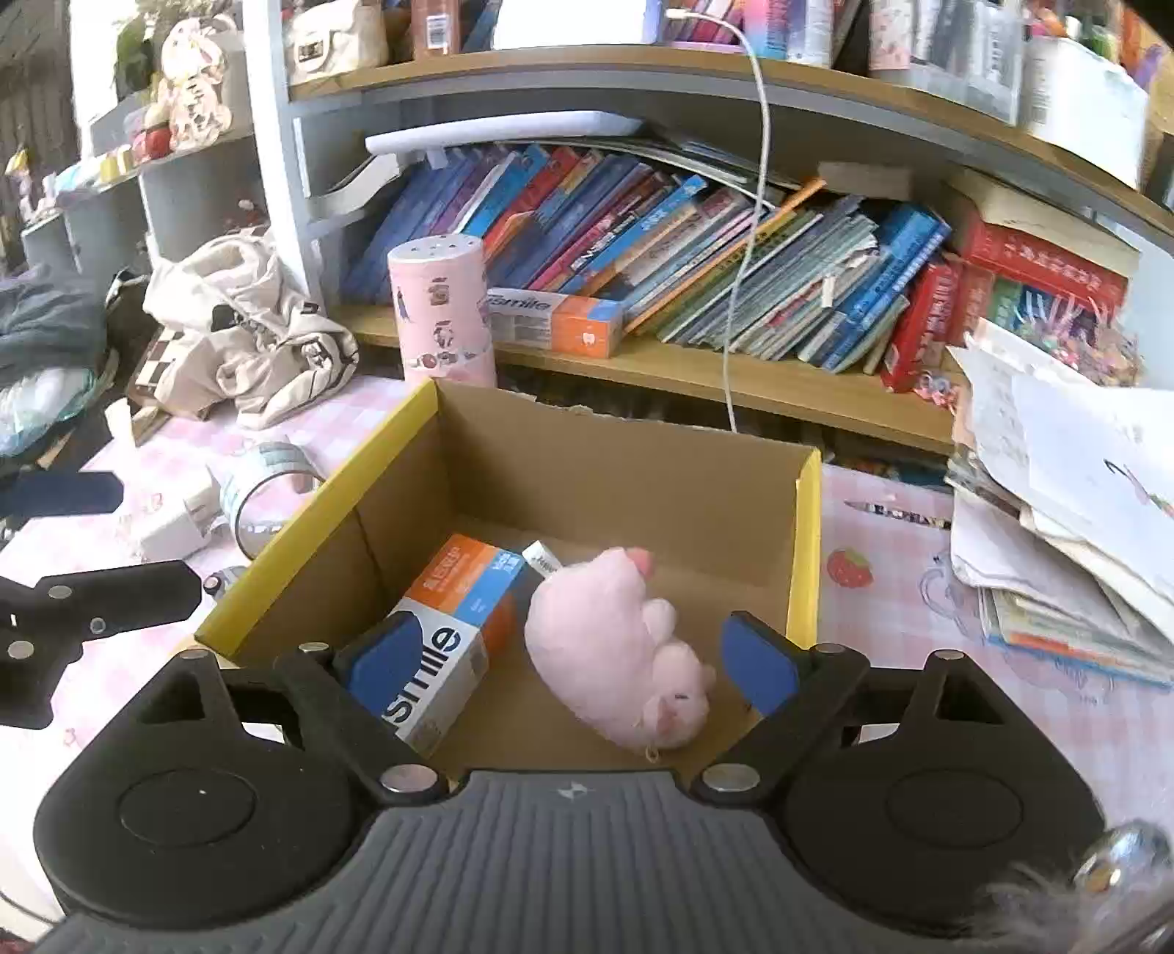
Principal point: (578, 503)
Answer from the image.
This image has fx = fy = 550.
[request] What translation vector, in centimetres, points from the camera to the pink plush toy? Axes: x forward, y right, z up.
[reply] (25.4, 2.4, -7.5)
